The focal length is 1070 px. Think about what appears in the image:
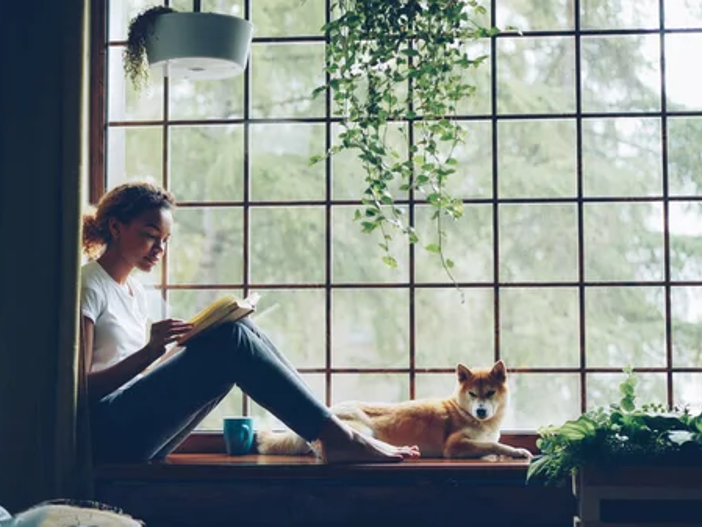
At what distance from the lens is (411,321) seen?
3175 millimetres

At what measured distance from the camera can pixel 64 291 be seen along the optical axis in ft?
9.21

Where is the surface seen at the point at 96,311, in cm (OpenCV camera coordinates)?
(-69, 13, 290)

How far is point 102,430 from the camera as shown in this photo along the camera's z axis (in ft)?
9.23

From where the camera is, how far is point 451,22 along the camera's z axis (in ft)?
9.75

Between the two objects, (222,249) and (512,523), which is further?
(222,249)

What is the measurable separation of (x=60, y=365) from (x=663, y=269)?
1721 millimetres

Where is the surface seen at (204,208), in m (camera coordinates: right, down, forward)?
(-0.44, -0.17, 3.24)

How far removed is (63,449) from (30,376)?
22 centimetres

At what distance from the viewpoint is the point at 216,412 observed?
3.22 metres

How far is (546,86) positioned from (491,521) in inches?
50.6

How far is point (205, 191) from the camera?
3250mm

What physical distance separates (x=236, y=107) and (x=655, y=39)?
127 cm

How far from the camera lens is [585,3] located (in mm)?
3208

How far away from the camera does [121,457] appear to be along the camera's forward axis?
282cm

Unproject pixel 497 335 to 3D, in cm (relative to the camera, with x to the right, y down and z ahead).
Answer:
(43, 21, 314)

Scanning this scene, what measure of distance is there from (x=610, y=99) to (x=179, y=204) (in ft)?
4.36

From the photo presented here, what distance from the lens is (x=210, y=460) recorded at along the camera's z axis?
286 centimetres

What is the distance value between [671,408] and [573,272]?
1.60 feet
